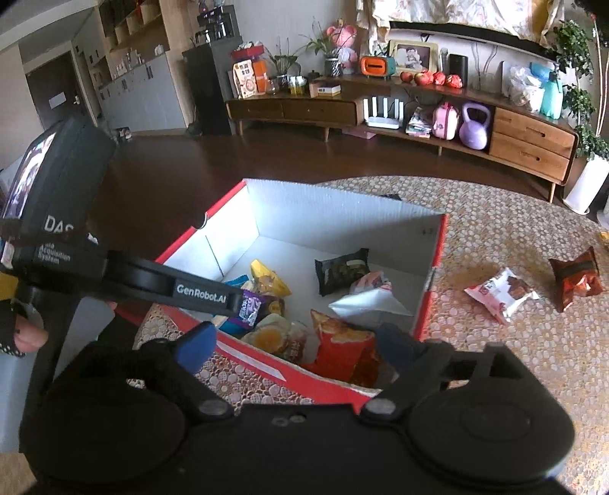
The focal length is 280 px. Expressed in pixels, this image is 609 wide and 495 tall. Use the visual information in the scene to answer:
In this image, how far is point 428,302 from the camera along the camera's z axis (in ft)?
0.673

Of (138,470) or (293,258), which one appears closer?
(138,470)

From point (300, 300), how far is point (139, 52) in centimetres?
395.8

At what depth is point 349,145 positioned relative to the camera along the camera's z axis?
5.987ft

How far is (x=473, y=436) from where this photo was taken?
0.133 feet

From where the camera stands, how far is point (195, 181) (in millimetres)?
1835

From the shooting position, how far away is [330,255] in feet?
1.335

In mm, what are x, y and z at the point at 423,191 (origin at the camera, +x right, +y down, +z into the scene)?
(241, -131, 501)

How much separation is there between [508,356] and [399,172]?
1.613 metres

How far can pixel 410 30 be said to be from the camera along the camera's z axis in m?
1.227

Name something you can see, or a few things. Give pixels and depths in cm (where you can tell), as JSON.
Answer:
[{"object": "long wooden sideboard", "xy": [381, 110], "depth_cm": 163.9}, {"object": "patterned lace cover", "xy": [495, 229]}, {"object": "orange chip bag", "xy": [343, 347], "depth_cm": 23.5}, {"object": "white-pink pack", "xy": [502, 293], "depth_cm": 28.3}, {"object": "red-brown pack", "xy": [575, 278]}]

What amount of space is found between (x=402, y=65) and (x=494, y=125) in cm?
72.9

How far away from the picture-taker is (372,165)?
159.8 cm

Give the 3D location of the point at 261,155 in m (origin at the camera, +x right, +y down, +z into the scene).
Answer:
(-0.266, -0.740, 1.923)

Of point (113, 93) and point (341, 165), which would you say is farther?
point (113, 93)

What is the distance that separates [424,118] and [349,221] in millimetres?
1515

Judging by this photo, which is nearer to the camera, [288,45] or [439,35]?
[439,35]

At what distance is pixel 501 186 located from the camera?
1.291 metres
